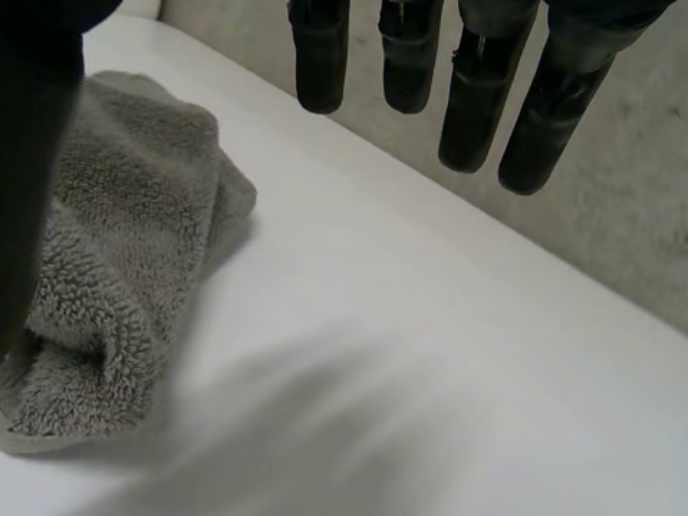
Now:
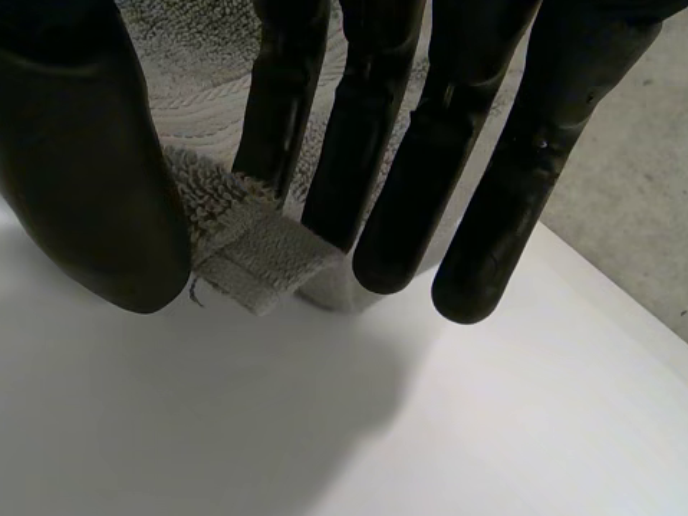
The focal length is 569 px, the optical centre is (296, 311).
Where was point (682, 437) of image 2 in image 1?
out of view
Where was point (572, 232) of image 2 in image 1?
out of view
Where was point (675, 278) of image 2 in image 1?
out of view
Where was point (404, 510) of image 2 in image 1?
out of view
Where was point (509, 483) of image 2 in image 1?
out of view
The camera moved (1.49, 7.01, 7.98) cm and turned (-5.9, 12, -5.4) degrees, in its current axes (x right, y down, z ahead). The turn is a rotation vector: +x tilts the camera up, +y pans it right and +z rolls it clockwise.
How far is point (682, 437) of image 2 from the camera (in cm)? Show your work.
Same point in image 1: out of view, so can't triangulate
Depth by eye: about 27.5 cm
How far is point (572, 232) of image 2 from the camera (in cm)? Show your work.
Same point in image 1: out of view, so can't triangulate
Depth by eye: about 52.7 cm
